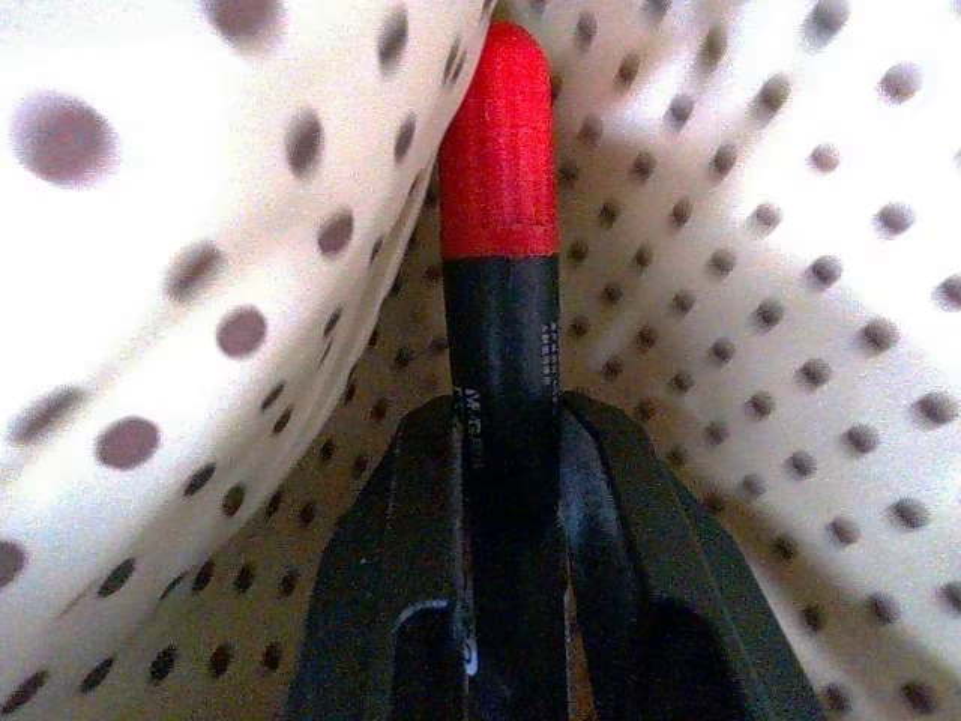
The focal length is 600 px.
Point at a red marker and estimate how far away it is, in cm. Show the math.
Pixel: (499, 167)
Opposite edges: (453, 374), (558, 371)
Size in the image = √((558 − 453)² + (374 − 371)²) = 105 px
Physical size ≈ 1.6 cm
Distance = focal length × physical size ÷ size in the image = 600 × 1.6 ÷ 105 = 9.1 cm
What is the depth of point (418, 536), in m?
0.065
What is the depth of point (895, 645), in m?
0.084
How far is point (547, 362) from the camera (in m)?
0.090
